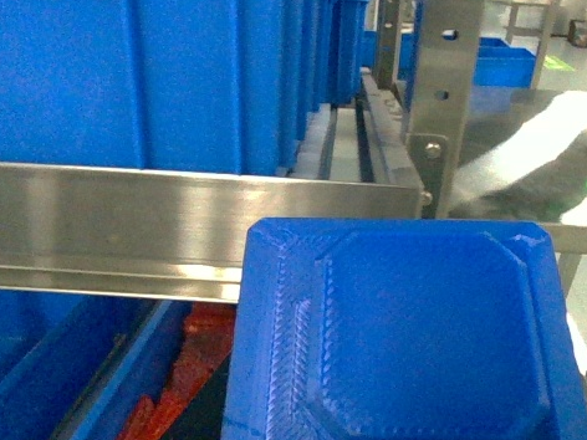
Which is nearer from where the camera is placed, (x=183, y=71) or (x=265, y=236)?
(x=265, y=236)

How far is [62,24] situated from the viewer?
322 mm

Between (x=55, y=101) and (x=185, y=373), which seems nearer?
(x=55, y=101)

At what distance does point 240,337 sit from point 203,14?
0.286 metres

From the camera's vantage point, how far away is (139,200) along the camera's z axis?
0.350m

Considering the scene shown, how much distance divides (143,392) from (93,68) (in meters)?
0.611

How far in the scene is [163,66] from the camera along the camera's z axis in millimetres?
326

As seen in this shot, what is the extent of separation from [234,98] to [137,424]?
0.593 meters

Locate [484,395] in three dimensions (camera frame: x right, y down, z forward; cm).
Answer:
(2.3, 2.1, 5.8)

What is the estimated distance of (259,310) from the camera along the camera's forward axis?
0.064 meters

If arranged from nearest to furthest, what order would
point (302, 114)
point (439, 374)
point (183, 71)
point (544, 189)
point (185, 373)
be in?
point (439, 374)
point (183, 71)
point (302, 114)
point (544, 189)
point (185, 373)

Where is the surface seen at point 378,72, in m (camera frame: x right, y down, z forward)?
(0.174, -0.300, 1.017)

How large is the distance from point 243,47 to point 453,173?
0.779 ft

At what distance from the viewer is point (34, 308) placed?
1073 millimetres

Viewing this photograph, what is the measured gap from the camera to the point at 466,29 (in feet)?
1.305

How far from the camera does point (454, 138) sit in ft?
1.460

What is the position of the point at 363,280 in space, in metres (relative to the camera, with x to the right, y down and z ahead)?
(0.009, 0.008, 0.064)

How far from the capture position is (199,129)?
0.339m

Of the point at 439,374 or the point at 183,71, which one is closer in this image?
the point at 439,374

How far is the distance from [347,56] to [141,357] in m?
0.573

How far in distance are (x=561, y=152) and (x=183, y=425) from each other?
32.87 inches

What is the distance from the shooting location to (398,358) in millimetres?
61

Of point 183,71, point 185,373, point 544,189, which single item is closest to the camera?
point 183,71
